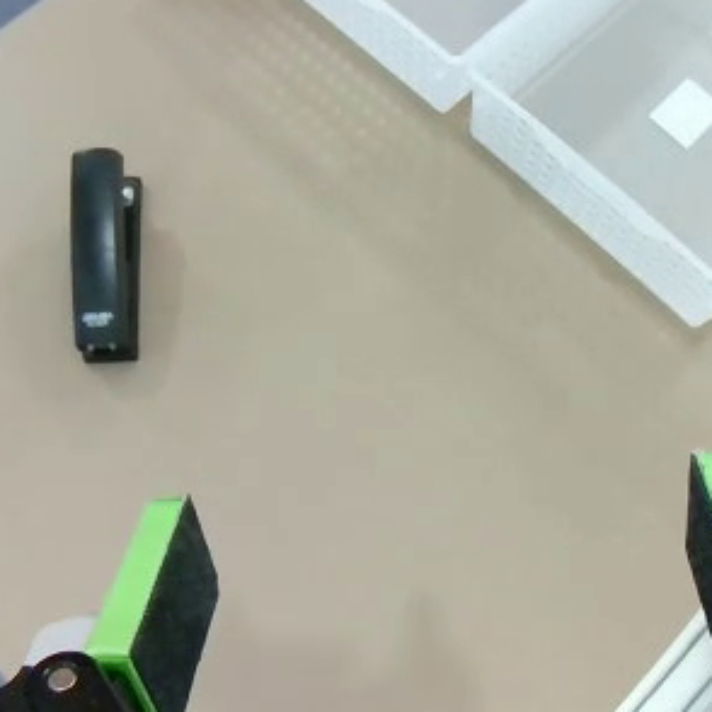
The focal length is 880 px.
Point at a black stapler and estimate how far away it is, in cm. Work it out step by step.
Location: (100, 253)
Opposite edges: (106, 148), (106, 362)
Apparent size = 362 - 148 = 214 px
Real size ≈ 12.1 cm
Distance = focal length * real size / apparent size = 880 * 12.1 / 214 = 49.8 cm
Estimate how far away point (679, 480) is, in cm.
48.4
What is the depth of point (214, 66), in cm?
58.2
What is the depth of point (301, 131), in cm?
56.4
